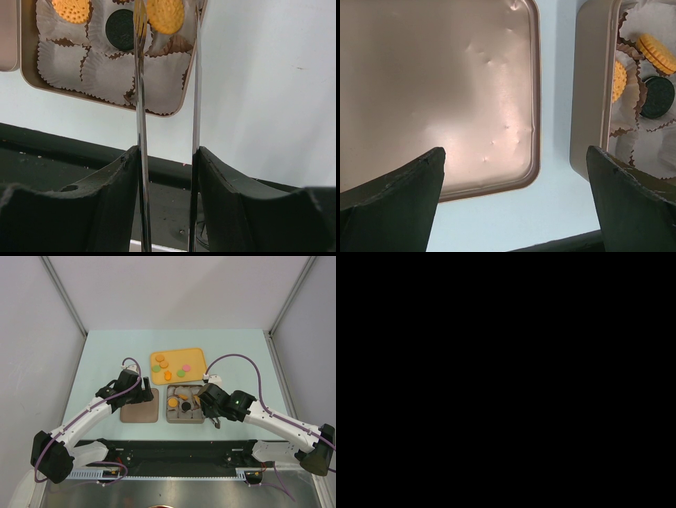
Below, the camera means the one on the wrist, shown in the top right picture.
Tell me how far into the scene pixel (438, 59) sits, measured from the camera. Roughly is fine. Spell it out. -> twenty-three centimetres
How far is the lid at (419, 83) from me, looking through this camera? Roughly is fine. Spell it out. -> twenty-three centimetres
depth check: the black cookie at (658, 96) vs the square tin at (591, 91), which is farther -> the black cookie
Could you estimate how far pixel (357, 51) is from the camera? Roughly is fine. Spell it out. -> twenty-one centimetres
